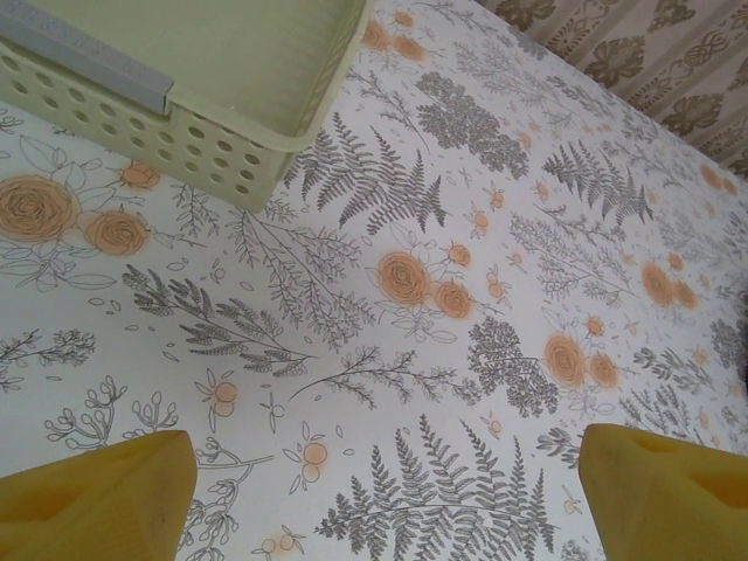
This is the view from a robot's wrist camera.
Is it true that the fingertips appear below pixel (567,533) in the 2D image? No.
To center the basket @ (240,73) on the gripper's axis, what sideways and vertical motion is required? You'd go 10.1 centimeters to the left and 6.5 centimeters up.
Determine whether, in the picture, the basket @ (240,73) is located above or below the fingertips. In the picture, the basket @ (240,73) is above the fingertips.
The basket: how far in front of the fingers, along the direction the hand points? 28.6 centimeters along the approach axis.
